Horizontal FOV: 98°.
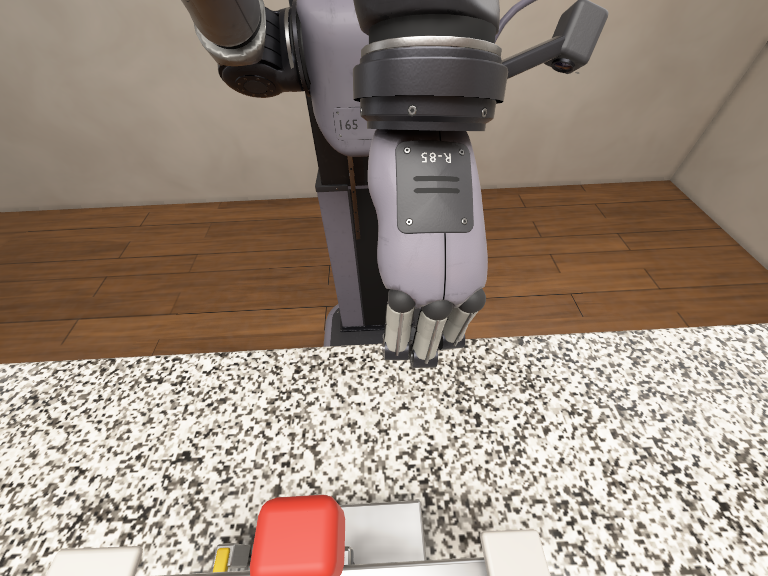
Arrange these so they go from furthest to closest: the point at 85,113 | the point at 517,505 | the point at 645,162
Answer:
the point at 645,162 > the point at 85,113 > the point at 517,505

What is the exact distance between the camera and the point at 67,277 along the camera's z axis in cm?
179.6

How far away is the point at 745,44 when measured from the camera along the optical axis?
5.459 ft

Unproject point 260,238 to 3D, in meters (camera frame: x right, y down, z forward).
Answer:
(-0.726, -0.291, 1.964)

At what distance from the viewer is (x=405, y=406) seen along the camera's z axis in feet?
1.292

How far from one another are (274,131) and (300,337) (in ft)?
3.902

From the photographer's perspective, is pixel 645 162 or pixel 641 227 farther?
pixel 645 162

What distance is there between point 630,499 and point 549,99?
6.708 ft

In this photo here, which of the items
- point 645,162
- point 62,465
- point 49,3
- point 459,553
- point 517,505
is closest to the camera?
point 459,553

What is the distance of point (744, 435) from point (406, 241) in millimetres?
477

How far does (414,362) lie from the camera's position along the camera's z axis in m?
0.181

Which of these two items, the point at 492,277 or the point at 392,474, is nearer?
the point at 392,474

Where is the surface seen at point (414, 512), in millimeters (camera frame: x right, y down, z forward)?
(29, 213, 316)

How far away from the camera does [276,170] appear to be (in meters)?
2.061

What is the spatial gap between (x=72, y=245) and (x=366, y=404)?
2427 millimetres

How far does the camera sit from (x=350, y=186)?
0.820 metres

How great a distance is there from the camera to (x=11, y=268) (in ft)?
6.074

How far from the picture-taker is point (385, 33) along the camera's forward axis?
4.93 inches

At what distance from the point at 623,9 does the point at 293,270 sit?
1.997m

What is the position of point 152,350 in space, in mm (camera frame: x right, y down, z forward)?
(-1033, 279, 1490)

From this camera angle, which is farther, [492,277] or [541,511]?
[492,277]

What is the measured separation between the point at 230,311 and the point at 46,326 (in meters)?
0.865

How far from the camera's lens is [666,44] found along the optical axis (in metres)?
1.648
